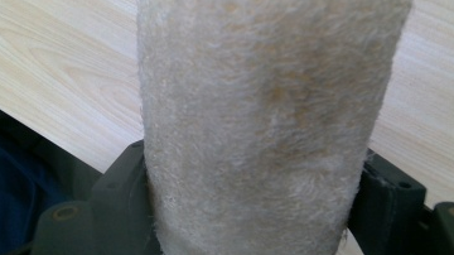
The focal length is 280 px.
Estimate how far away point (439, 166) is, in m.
0.19
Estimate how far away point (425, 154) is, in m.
0.19
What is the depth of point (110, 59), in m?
0.23
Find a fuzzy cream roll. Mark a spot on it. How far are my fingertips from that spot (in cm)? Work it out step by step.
Where the fingertips would meet: pixel (240, 154), depth ≈ 11.2 cm
Fuzzy cream roll: pixel (266, 59), depth ≈ 4.9 cm
Ahead = object depth − fingertip depth = 4.9 − 11.2 = -6.3 cm
Right of the fingertips ≈ 0.0 cm
Down from the fingertips ≈ -2.1 cm
Straight-line distance = √(ahead² + right² + down²) = √((-6.3)² + 0.0² + (-2.1)²) = 6.6 cm
